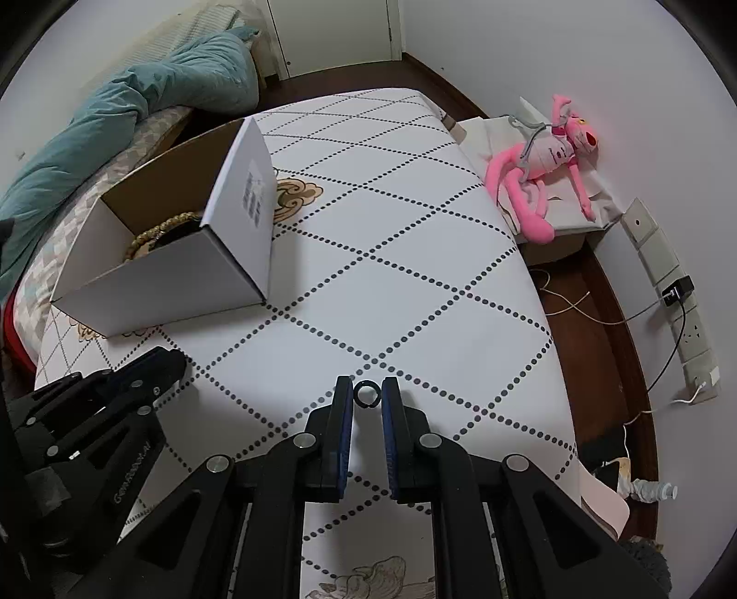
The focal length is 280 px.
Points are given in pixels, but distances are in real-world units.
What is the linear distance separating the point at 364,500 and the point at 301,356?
83 mm

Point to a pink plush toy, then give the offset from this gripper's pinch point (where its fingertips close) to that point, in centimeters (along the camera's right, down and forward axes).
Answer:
[548, 161], offset (41.6, -38.3, 35.5)

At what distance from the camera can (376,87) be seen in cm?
123.3

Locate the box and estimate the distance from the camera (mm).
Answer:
(161,277), 125 mm

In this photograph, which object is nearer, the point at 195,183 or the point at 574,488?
the point at 574,488

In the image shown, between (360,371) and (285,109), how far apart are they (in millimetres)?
353

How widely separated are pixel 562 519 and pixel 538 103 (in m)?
0.945

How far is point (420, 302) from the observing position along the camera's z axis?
157mm

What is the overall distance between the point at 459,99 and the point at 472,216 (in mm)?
1343

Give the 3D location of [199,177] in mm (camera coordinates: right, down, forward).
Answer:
(-140, -114, 188)

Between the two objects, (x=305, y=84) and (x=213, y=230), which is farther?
(x=305, y=84)

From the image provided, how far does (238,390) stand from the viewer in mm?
146

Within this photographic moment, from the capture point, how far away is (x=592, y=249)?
1.831ft

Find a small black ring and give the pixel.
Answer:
(367,395)

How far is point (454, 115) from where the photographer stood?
102.0 cm

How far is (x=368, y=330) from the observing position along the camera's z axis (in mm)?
153

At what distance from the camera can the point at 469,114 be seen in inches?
39.33

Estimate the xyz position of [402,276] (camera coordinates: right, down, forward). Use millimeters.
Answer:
(21, -21, 165)

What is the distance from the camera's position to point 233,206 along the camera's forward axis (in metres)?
0.129

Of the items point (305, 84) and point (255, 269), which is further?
point (305, 84)
